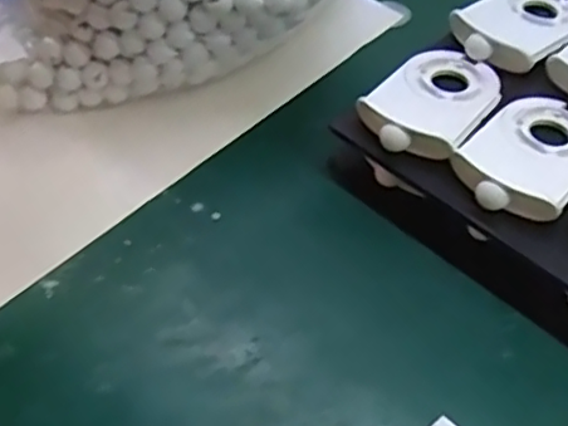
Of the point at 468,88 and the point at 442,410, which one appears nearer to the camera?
the point at 442,410

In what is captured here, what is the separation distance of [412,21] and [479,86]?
0.131 m

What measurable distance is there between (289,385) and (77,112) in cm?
23.7

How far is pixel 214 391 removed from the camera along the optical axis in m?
0.347

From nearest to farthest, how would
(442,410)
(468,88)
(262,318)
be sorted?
1. (442,410)
2. (262,318)
3. (468,88)

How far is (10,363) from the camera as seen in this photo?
0.359 m

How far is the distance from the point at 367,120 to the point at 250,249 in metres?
0.095

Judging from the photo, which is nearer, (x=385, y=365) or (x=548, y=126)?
(x=385, y=365)

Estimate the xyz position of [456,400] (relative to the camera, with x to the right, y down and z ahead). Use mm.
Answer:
(79, 86, 338)

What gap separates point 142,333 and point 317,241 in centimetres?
10.5

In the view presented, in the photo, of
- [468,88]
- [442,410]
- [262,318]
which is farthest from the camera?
[468,88]

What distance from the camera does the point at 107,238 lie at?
40.4 cm

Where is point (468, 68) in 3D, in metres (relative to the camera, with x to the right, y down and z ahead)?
(0.108, -0.085, 0.429)

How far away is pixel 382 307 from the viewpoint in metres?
0.371

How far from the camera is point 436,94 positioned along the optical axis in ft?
1.355

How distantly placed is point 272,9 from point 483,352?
221 millimetres

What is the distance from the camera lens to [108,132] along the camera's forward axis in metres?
0.474

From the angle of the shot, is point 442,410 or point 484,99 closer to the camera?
point 442,410

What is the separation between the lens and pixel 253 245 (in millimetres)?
405

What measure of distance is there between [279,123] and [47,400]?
0.216 meters

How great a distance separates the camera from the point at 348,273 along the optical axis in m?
0.388

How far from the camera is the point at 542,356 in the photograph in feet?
1.165

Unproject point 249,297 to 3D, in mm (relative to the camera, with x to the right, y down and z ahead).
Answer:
(-18, 44, 382)
